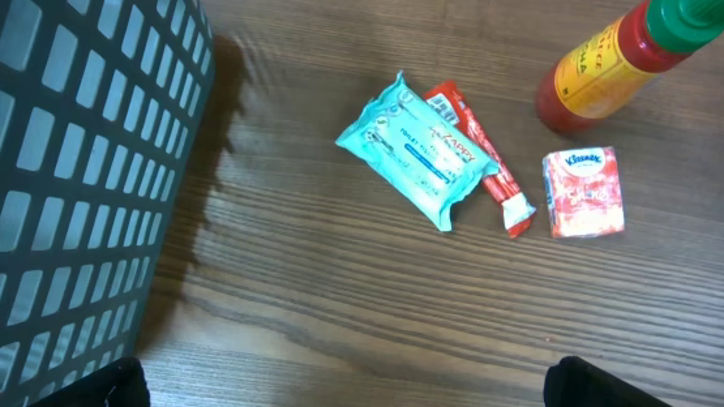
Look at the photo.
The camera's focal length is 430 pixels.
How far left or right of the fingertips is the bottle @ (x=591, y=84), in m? right: 0.172 m
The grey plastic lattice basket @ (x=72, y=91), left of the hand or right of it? left
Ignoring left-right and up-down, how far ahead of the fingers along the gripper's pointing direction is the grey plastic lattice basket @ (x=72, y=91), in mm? around 129 mm
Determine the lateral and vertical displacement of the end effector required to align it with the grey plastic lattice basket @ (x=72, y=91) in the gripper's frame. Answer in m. left: 0.128 m, then up: 0.045 m
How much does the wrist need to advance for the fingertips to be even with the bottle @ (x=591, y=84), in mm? around 249 mm
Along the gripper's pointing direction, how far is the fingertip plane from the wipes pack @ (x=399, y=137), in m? around 0.286 m
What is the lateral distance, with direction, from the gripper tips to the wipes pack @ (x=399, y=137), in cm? right: 3.9 cm
